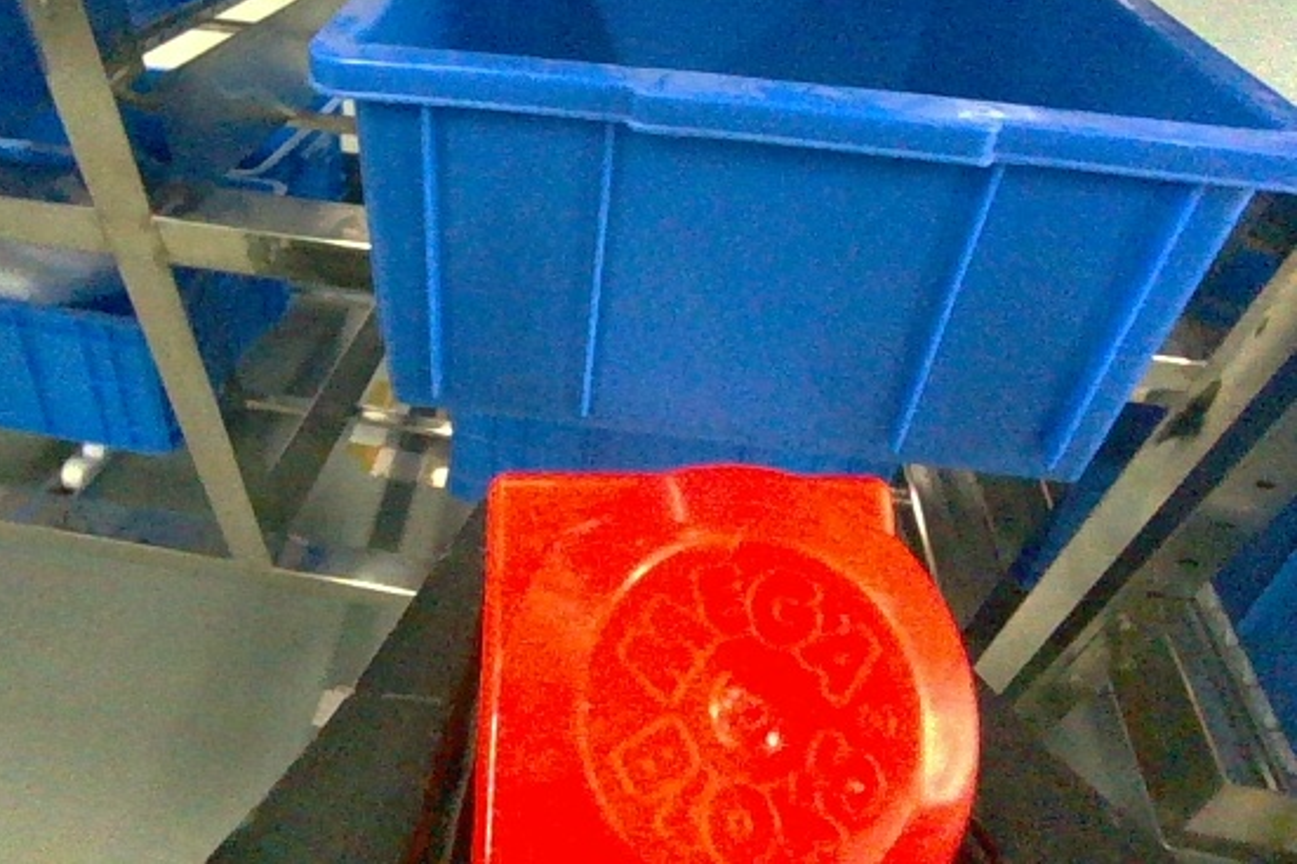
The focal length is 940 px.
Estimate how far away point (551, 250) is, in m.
0.37
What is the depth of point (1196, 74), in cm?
37.3
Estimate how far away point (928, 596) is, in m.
0.07
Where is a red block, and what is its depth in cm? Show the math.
Location: (721, 674)
Edge pixels: (483, 665), (968, 665)
Apparent size = 968 − 483 = 485 px
True size ≈ 3.3 cm
Depth = focal length × true size ÷ apparent size = 940 × 3.3 ÷ 485 = 6.4 cm
